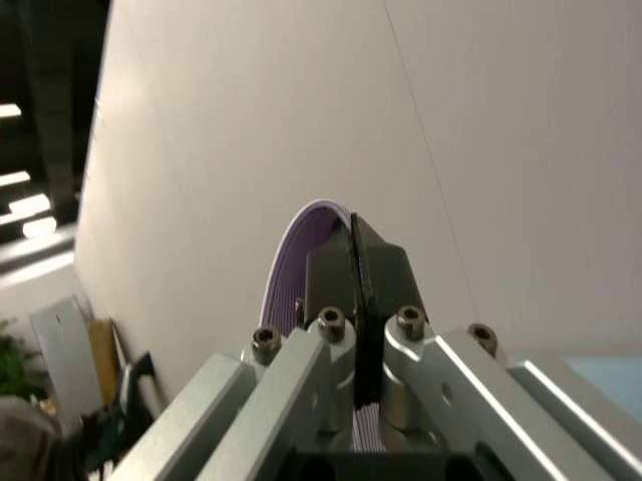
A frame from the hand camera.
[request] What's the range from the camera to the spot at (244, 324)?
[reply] 1271 mm
